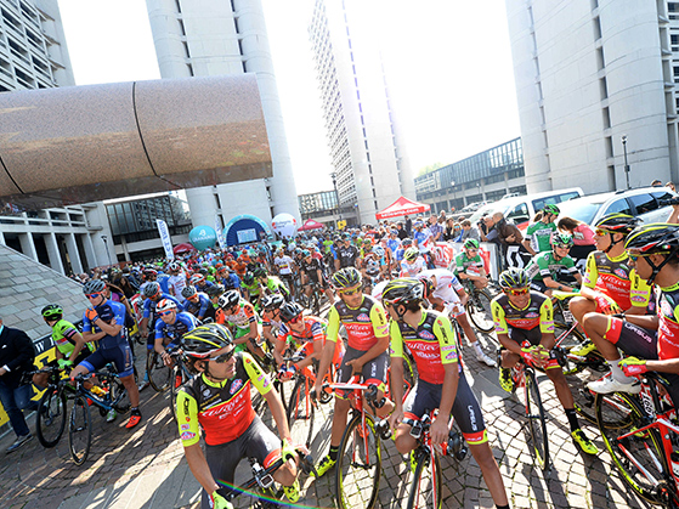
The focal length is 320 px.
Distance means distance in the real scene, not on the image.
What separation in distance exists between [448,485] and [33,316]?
382 inches

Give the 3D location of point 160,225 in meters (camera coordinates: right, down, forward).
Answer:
(-8.36, -1.37, 15.43)

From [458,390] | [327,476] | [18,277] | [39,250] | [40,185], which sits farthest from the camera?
[39,250]

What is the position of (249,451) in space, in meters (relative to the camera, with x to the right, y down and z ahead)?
(-0.86, 1.90, 3.14)

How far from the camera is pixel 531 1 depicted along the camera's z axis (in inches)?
1427

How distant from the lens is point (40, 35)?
42.4 metres

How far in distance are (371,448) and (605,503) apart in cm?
213

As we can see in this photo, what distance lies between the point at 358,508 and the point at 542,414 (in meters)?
2.09

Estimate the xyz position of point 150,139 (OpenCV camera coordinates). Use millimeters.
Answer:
(-2506, -1532, 4361)

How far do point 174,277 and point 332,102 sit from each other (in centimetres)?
7754

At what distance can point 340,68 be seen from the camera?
2447 inches

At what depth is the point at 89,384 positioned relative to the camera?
17.8 ft

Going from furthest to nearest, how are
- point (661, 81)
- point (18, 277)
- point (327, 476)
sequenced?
point (661, 81) → point (18, 277) → point (327, 476)

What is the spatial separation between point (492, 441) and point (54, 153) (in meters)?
6.54

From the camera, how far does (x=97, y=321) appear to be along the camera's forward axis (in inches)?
219

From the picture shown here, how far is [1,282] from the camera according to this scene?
8.43 metres

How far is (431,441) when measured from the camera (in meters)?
2.61

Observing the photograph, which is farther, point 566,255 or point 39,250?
point 39,250

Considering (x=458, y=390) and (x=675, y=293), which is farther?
(x=458, y=390)

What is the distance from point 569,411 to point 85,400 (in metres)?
6.71

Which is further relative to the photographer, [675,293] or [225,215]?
[225,215]

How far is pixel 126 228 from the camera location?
55.7 metres

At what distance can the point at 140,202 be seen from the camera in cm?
5494
